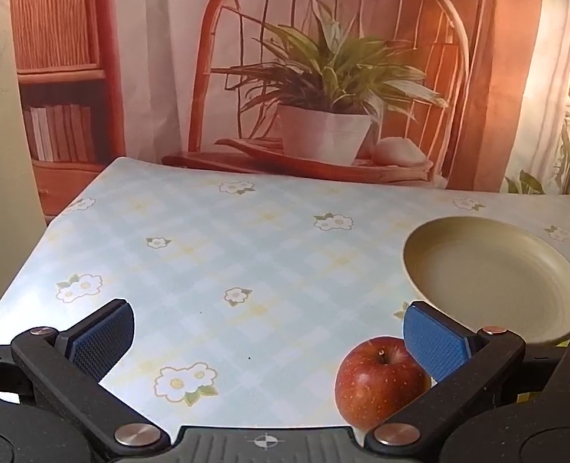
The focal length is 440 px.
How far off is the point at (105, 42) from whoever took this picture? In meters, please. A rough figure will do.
approximately 0.58 meters
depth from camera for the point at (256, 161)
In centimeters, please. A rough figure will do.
approximately 69 centimeters
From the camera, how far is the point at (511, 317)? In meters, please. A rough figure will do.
approximately 0.36 meters
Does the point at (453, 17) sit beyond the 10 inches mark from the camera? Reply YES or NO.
YES
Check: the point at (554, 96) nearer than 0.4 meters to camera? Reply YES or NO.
NO
